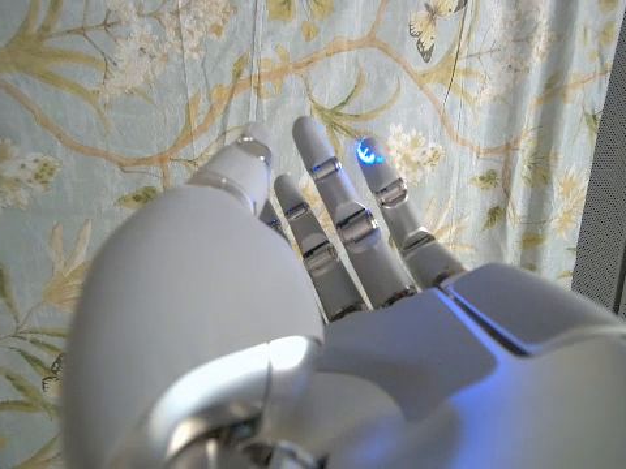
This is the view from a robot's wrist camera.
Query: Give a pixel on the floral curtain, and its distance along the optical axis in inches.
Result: (35,119), 11.5 inches
